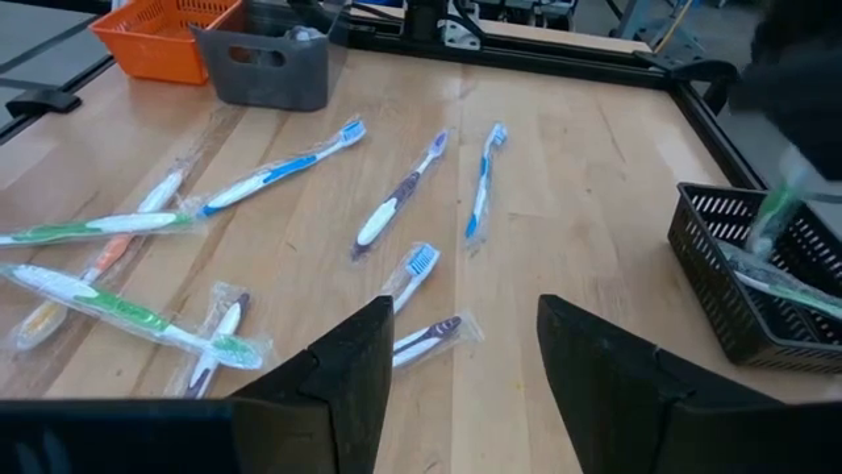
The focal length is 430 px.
> In a re-render with exponential distance fog, which would show stronger contrast, the green-and-white toothbrush at (59, 287) or the blue-and-white toothbrush at (349, 136)?
the green-and-white toothbrush
> Wedging a spacer between the green-and-white toothbrush at (59, 287) and the blue-and-white toothbrush at (349, 136), should it be placed just left or right of the blue-and-white toothbrush at (349, 136) in the image?
left
> Suppose a sheet of paper hides the photo's left half. Would most of the dark basket at (782, 324) be hidden?
no
> Asked to hand over the right-hand one of the two as seen in the picture, which would you give, the green-and-white toothbrush at (59, 287) or the blue-and-white toothbrush at (349, 136)?
the blue-and-white toothbrush
> Suppose a depth sensor's output is colored so far things are bright and near things are dark. Which of the blue-and-white toothbrush at (349, 136) or the green-and-white toothbrush at (59, 287) shows up darker?
the green-and-white toothbrush
